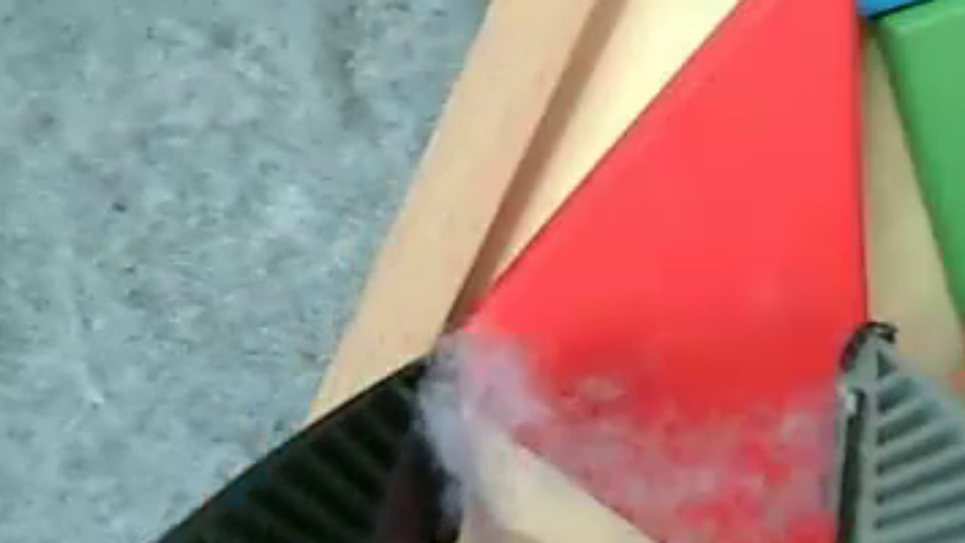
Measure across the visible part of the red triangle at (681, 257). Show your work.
Physical size ≈ 3.2 cm
Edges: (535, 239), (865, 280)
Size in pixels = √((865 − 535)² + (280 − 239)²) = 333 px
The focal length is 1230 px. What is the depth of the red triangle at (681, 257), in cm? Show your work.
Depth = focal length × physical size / size in pixels = 1230 × 3.2 / 333 = 11.8 cm
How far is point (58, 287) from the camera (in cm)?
15.1
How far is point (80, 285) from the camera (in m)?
0.151
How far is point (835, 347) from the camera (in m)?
0.119
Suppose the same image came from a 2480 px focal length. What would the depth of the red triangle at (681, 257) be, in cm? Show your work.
Depth = focal length × physical size / size in pixels = 2480 × 3.2 / 333 = 23.8 cm
